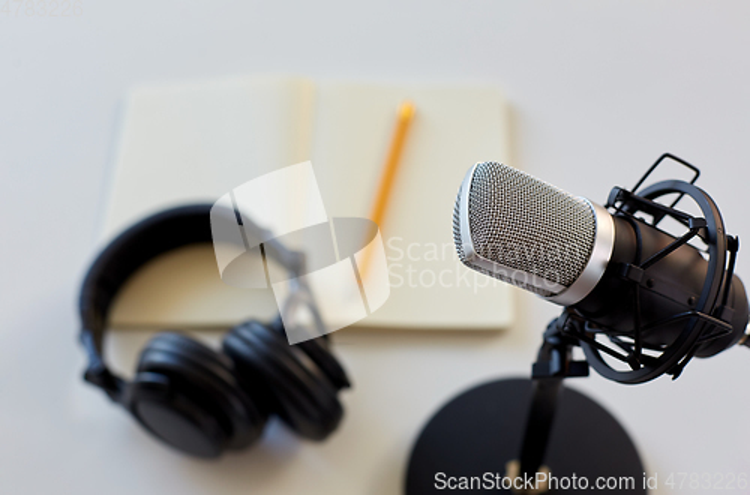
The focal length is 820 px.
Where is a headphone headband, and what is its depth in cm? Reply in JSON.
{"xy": [134, 258], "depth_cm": 56.9}
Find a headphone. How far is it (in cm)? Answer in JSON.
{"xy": [200, 372], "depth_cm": 47.4}
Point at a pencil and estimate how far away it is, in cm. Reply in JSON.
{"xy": [389, 173], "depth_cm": 60.3}
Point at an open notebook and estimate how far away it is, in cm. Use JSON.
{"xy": [345, 174], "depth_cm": 61.0}
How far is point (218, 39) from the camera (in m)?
0.71
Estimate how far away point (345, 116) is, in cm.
64.1
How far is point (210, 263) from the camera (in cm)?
59.2
